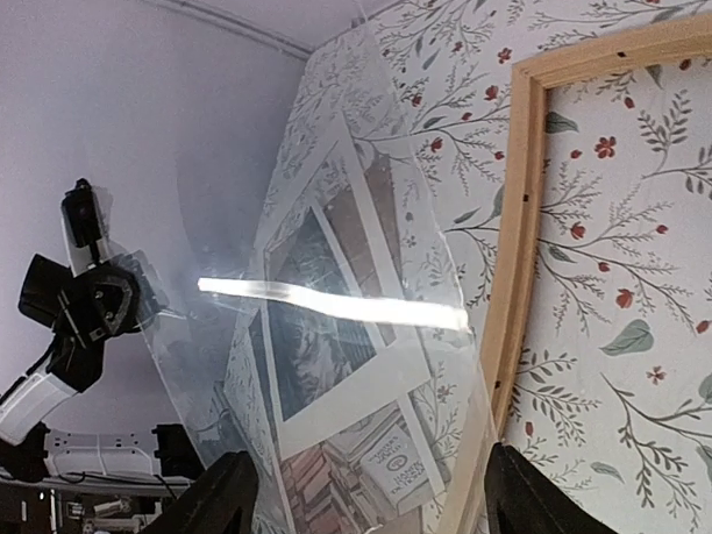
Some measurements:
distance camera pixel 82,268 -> ~0.315 m
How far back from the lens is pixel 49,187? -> ~0.555 m
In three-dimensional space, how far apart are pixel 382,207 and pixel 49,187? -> ~0.600 m
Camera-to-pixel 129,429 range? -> ~0.698 m
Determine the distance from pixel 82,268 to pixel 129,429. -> ~0.558 m
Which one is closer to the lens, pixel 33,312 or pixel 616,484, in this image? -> pixel 616,484
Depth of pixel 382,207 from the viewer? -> ~0.413 m
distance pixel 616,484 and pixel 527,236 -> ~0.167 m
